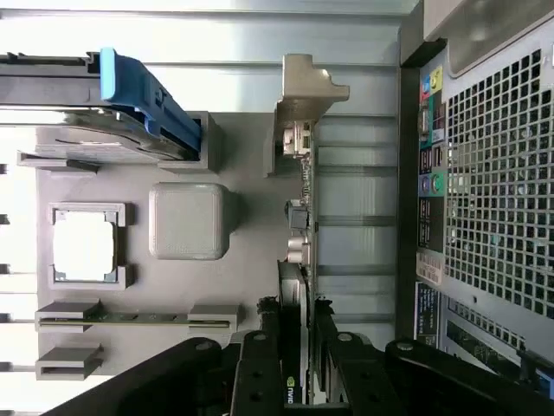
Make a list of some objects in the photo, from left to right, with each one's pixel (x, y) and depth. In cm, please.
- gray square plastic block: [187, 221]; 12.6 cm
- gray fixture plate: [248, 273]; 26.9 cm

